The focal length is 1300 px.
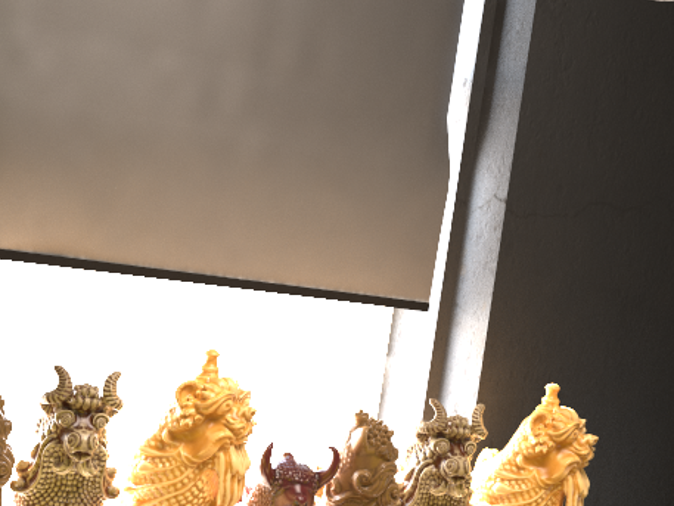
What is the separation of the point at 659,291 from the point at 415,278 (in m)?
0.85

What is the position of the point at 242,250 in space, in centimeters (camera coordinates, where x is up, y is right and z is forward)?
(1, -29, 398)

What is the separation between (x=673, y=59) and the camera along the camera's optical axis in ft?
14.5

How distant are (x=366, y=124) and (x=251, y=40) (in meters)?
0.47

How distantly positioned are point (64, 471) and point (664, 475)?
2.29m

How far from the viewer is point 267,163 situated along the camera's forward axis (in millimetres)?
3985

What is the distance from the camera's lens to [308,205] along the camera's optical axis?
13.4 ft

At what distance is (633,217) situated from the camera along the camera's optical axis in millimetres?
4396

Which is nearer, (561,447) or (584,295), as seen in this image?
(561,447)

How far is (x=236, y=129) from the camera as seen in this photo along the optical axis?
3929 mm

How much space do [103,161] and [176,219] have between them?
0.94 ft

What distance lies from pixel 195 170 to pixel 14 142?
0.56m

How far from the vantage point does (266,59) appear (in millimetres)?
3966

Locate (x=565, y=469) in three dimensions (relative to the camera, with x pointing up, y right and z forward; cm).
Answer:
(-60, 63, 371)

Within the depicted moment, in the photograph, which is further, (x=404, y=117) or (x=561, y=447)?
(x=404, y=117)

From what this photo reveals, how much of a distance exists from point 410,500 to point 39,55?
5.31ft

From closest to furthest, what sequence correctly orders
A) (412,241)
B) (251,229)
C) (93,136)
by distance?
(93,136) < (251,229) < (412,241)

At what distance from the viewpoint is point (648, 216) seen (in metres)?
4.42

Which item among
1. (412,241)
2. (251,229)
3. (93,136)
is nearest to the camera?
(93,136)

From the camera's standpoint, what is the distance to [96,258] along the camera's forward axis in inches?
148

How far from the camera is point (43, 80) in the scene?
11.9 feet

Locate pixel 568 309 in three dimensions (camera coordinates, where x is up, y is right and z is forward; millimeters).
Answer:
(-179, 744, 4303)

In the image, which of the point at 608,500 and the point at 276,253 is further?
the point at 608,500
